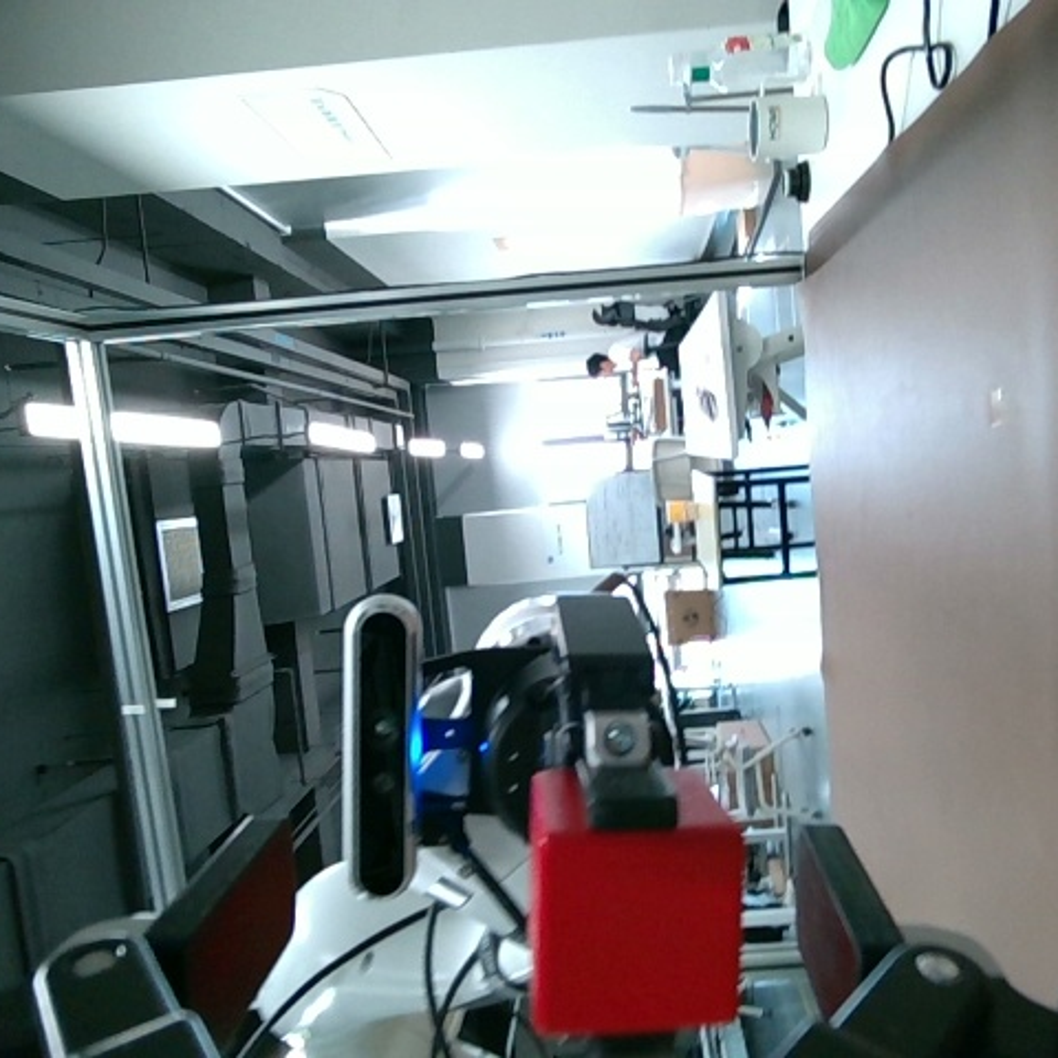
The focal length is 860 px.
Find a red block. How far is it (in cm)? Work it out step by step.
Position in the image: (635, 909)
Endpoints: (532, 902), (741, 905)
Apparent size = √((741 − 532)² + (905 − 902)²) = 209 px
Physical size ≈ 5.0 cm
Distance from the camera = focal length × physical size / apparent size = 860 × 5.0 / 209 = 20.6 cm
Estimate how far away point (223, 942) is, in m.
0.121
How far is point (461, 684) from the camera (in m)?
0.372
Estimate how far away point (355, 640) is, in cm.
33.7
